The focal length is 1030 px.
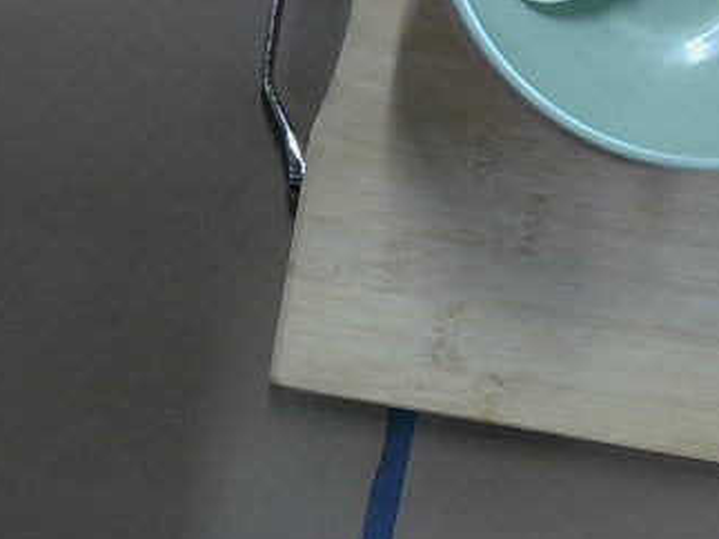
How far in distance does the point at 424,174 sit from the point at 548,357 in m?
0.07

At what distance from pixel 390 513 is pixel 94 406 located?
0.10 meters

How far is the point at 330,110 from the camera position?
0.31 metres

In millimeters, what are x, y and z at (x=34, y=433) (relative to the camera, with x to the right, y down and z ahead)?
(-100, 51, 326)

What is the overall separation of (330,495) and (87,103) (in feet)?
0.47

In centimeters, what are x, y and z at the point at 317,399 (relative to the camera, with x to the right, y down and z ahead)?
(-1.3, 4.1, 32.4)

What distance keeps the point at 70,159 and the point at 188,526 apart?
0.393ft

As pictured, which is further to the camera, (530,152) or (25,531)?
(25,531)

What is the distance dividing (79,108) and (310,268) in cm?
8.7

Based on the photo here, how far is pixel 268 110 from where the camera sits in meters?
0.32

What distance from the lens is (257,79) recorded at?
12.55 inches

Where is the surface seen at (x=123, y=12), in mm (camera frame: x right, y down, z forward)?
(-72, -79, 318)

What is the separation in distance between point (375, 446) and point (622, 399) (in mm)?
78

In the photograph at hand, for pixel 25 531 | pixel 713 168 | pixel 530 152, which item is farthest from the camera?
pixel 25 531

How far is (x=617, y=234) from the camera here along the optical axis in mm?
310

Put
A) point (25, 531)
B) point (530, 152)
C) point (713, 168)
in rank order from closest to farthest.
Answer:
point (713, 168), point (530, 152), point (25, 531)

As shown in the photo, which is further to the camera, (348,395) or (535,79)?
(348,395)

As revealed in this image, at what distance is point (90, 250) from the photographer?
1.059ft

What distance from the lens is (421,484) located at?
325mm

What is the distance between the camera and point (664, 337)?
0.31m

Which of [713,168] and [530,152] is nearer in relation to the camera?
[713,168]

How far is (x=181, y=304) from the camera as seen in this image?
0.32 meters

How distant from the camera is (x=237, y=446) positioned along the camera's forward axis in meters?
0.33
